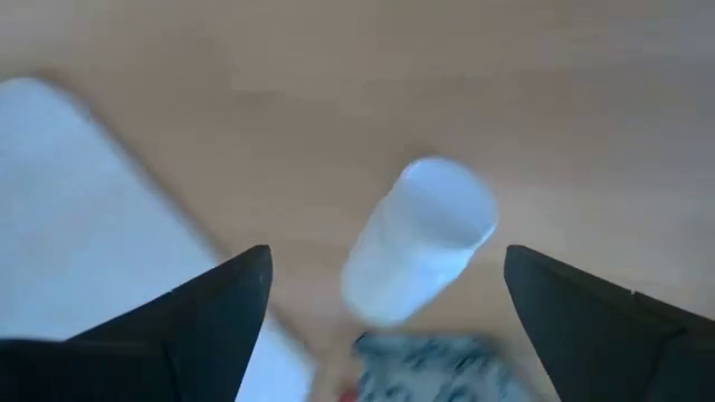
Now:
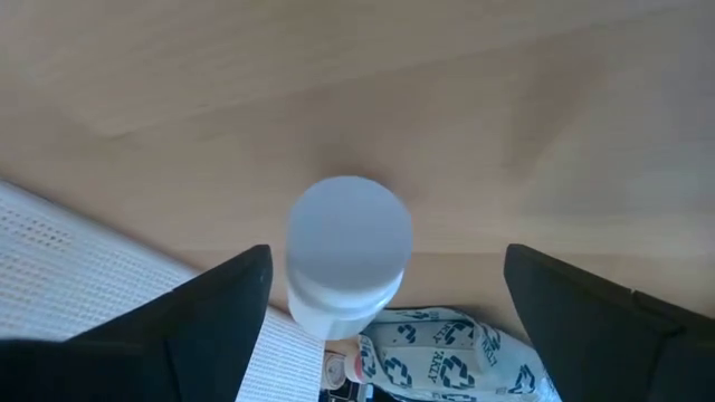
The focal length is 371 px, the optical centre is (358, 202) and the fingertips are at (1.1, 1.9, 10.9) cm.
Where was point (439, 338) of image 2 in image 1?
[450, 368]
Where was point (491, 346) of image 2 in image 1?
[501, 381]
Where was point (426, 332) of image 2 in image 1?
[435, 362]
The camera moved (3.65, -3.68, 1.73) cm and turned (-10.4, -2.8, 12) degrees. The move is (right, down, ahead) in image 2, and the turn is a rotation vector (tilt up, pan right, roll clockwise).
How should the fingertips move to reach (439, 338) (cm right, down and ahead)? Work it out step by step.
In image 1: (450, 368)
Lens distortion: small
Corrected for the turn = (450, 368) rotated by (10.4, 2.8, -12) degrees = (488, 272)
Parallax in y = 272 - 338 = -66 px
Pixels from centre = 272 - 202 = 70 px
Depth = (focal length * move down - pixels from centre * move ahead) / parallax = (371 * (-3.68) - 70 * 1.73) / (-66) = (-1365.28 - 121.1) / (-66) = -1486.38 / (-66) = 22.5 cm
Right of the camera = (x - centre x) * depth / focal length = (439 - 358) * 22.5 / 371 = 4.9 cm
Down from the camera = (y - centre y) * depth / focal length = (338 - 202) * 22.5 / 371 = 8.2 cm
From the fingertips = (right, down, depth) - fingertips = (4.9, 8.2, 22.5) - (1.1, 1.9, 10.9) = (3.8, 6.3, 11.6) cm
Would closing now pinch that exact spot? no
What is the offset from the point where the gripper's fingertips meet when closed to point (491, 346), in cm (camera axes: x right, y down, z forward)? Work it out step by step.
In image 1: (501, 381)
Lens distortion: small
Corrected for the turn = (501, 381) rotated by (10.4, 2.8, -12) degrees = (539, 274)
Parallax in y = 274 - 346 = -72 px
Pixels from centre = 274 - 202 = 72 px
Depth = (focal length * move down - pixels from centre * move ahead) / parallax = (371 * (-3.68) - 72 * 1.73) / (-72) = (-1365.28 - 124.56) / (-72) = -1489.84 / (-72) = 20.7 cm
Right of the camera = (x - centre x) * depth / focal length = (491 - 358) * 20.7 / 371 = 7.4 cm
Down from the camera = (y - centre y) * depth / focal length = (346 - 202) * 20.7 / 371 = 8.0 cm
From the fingertips = (right, down, depth) - fingertips = (7.4, 8.0, 20.7) - (1.1, 1.9, 10.9) = (6.3, 6.1, 9.8) cm
Would closing now pinch that exact spot? no
